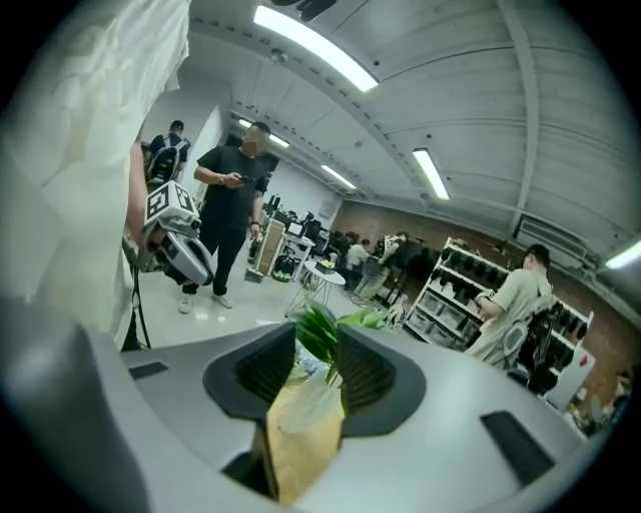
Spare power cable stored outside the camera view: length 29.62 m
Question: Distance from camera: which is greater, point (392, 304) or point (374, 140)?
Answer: point (392, 304)

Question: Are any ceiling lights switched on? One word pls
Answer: Yes

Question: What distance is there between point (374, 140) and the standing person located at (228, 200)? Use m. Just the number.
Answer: 2.52

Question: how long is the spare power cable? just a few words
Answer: 29.62 m

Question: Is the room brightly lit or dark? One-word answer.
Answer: Bright

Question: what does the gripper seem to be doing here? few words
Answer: Holding a wrapped leafy plant

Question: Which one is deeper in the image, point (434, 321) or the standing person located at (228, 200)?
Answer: point (434, 321)

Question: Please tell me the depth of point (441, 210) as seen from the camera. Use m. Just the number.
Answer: 3.01

